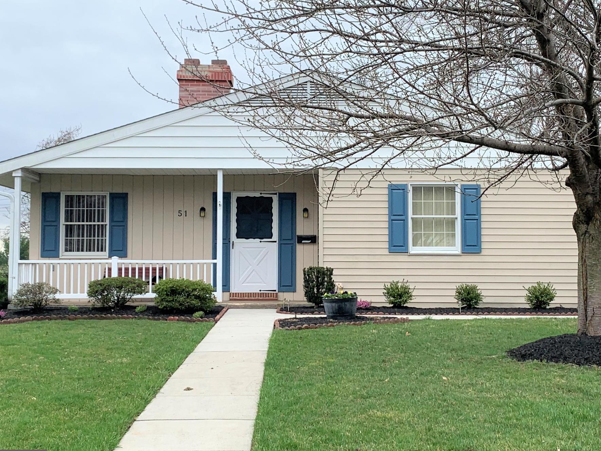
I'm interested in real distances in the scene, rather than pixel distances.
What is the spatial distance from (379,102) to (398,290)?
618 cm

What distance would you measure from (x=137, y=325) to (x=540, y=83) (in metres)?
6.66

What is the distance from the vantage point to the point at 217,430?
4410 millimetres

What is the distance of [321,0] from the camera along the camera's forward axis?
16.8 feet

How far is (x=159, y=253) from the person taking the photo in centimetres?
1242

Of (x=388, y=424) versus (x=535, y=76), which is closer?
(x=388, y=424)

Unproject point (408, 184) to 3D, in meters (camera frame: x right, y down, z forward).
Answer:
(2.16, -0.82, 11.63)

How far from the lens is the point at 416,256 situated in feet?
38.0

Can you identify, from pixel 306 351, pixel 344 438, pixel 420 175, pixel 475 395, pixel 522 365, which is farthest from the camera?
pixel 420 175

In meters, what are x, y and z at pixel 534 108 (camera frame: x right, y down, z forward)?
(1.95, -0.97, 4.80)

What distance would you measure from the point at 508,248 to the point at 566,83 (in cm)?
644

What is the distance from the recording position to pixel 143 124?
11263 mm

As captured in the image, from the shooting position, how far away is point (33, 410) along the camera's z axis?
184 inches

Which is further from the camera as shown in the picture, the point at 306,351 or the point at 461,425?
the point at 306,351

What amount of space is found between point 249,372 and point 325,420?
79.1 inches

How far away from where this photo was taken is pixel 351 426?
4.24 meters

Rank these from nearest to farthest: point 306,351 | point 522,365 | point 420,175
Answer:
point 522,365, point 306,351, point 420,175

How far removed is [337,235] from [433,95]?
22.5 feet

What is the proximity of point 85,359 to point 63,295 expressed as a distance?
5014mm

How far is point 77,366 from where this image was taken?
246 inches

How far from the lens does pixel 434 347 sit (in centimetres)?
707

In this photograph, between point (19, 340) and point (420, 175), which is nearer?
point (19, 340)

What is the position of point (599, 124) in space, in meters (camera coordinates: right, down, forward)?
(3.23, -1.09, 6.21)
